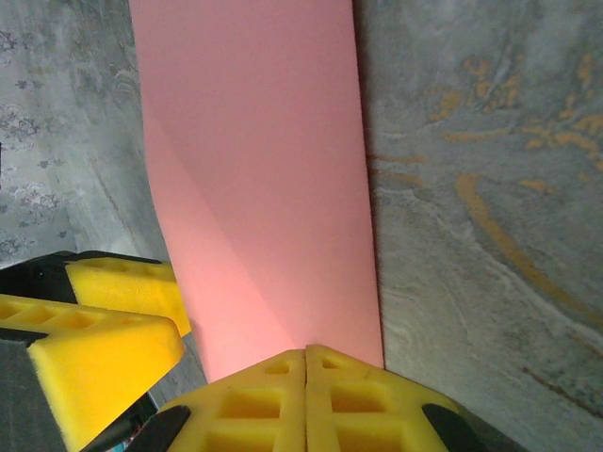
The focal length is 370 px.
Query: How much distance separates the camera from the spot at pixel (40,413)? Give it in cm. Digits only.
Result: 10.0
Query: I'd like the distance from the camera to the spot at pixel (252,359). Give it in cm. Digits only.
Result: 12.4
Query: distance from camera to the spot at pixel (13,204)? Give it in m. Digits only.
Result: 0.548
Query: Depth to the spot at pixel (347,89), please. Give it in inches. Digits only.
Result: 2.6
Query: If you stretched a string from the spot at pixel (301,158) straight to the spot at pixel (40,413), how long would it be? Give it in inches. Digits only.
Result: 3.9
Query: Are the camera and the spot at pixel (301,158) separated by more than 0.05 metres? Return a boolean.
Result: True
